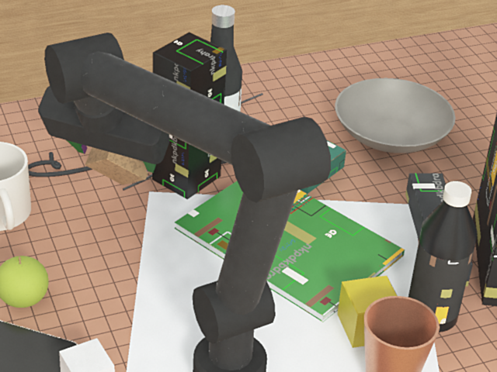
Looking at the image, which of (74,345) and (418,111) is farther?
(418,111)

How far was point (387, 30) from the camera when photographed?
3650 mm

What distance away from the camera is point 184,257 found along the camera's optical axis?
4.830 feet

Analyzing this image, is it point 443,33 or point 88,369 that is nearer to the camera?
point 88,369

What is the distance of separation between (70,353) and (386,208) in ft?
1.687

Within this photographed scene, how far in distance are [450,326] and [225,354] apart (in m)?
0.300

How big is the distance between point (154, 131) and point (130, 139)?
2.9 cm

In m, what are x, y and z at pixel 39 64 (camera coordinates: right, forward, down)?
(-0.615, 3.386, -0.357)

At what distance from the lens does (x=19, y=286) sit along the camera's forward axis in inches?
53.12

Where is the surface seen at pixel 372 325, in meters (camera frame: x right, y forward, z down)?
(0.140, 1.304, 0.159)

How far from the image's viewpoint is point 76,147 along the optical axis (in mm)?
1466

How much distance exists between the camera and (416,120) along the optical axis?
5.692 ft

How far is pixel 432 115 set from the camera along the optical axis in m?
1.726

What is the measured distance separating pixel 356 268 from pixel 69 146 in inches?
18.29

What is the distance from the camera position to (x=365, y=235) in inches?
59.35

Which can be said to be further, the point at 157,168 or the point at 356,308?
the point at 157,168

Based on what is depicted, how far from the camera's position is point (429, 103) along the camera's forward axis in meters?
1.736
